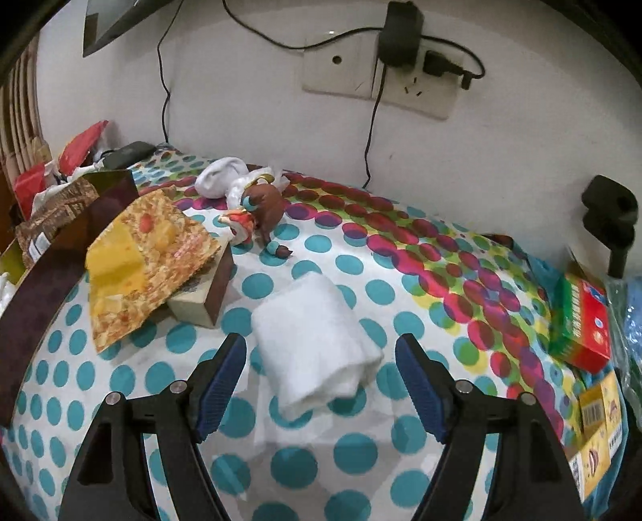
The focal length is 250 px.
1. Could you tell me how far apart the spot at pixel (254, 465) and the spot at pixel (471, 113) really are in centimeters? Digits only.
34.0
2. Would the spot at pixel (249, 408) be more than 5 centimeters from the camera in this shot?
Yes
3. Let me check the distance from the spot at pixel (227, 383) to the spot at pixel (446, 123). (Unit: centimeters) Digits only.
28.9
